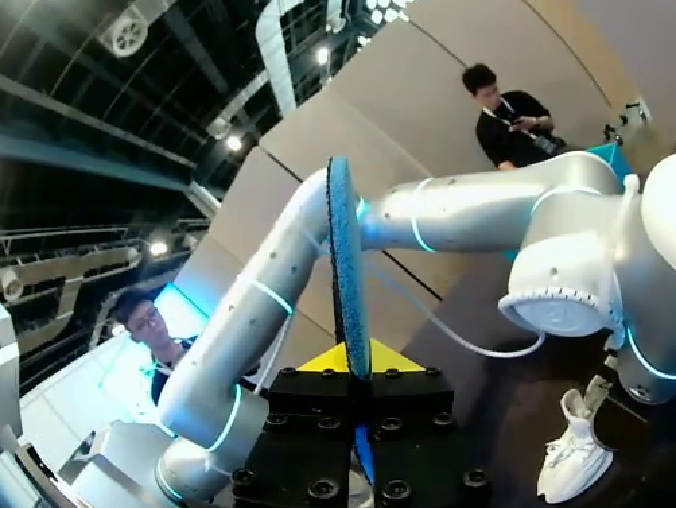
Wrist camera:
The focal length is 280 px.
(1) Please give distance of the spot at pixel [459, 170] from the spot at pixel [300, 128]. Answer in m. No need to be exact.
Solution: 1.13 m
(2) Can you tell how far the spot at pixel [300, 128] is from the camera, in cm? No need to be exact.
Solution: 166 cm
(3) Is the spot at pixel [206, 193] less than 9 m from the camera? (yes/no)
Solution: yes
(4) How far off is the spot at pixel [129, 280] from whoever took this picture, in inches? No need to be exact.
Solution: 206 in
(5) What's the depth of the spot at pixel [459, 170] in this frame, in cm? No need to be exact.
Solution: 181 cm
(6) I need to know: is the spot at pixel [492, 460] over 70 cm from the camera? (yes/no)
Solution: no
